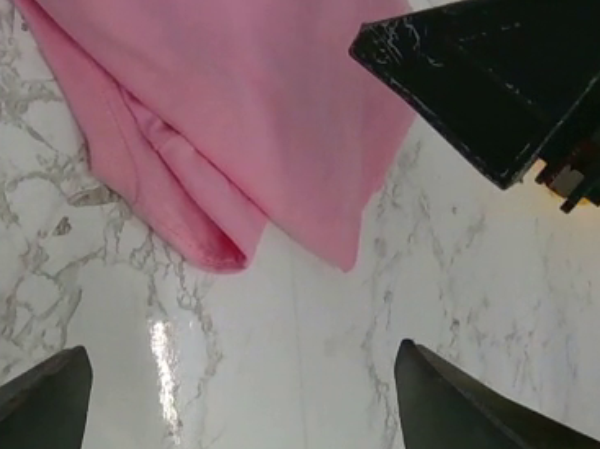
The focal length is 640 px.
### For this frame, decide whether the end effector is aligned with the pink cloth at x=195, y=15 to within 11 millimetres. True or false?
false

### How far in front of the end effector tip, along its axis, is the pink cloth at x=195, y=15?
around 192 millimetres

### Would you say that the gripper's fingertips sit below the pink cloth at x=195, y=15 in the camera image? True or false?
true

